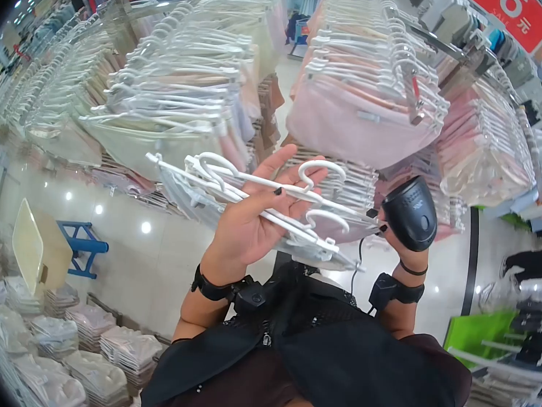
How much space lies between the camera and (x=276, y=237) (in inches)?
9.62

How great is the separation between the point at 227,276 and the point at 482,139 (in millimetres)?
565

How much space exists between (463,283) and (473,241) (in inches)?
17.02

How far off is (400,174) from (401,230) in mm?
588

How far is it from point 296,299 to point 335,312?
6.0 centimetres

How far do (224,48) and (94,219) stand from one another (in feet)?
6.259

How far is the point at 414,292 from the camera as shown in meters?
0.285

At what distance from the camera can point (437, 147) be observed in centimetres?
48.5

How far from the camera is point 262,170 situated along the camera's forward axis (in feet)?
0.809

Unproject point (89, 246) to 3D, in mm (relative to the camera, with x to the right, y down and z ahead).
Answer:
(-1538, 346, 1383)

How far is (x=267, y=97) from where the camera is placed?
71.7 cm

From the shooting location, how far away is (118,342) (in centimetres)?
83.3

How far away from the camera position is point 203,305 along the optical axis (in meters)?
0.299

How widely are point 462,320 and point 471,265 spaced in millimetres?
555

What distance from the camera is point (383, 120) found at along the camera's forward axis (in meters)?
0.344

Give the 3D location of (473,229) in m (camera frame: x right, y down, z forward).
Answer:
(1.955, 0.253, 1.489)

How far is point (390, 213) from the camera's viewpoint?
214 millimetres

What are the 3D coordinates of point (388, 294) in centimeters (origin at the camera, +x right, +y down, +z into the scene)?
(18.8, 14.9, 30.5)
